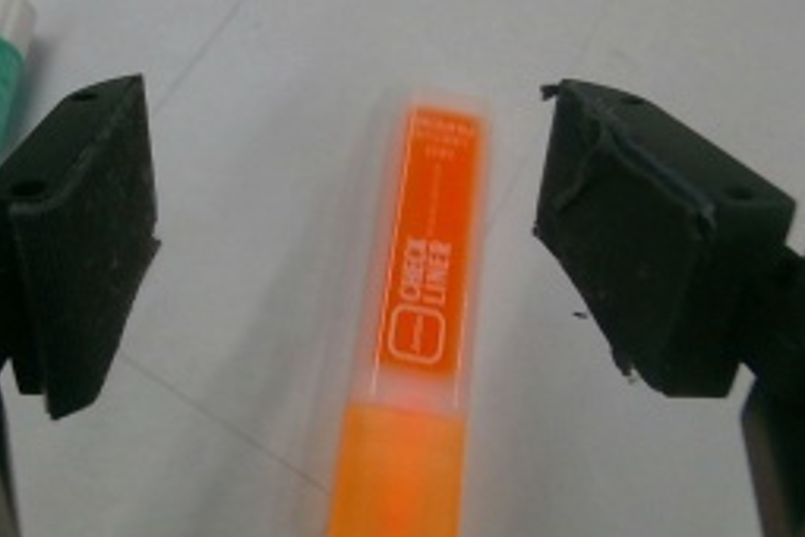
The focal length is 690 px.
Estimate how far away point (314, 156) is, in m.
0.183
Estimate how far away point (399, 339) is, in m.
0.151
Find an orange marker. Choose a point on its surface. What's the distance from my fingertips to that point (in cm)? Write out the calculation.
Where the fingertips would meet: pixel (332, 162), depth ≈ 10.8 cm
Orange marker: pixel (402, 437), depth ≈ 14.4 cm
Forward = object depth − fingertip depth = 14.4 − 10.8 = 3.6 cm
Right of the fingertips ≈ 1.6 cm
Down from the fingertips ≈ 5.6 cm
Total distance = √(forward² + right² + down²) = √(3.6² + 1.6² + 5.6²) = 6.8 cm
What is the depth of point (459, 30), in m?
0.198
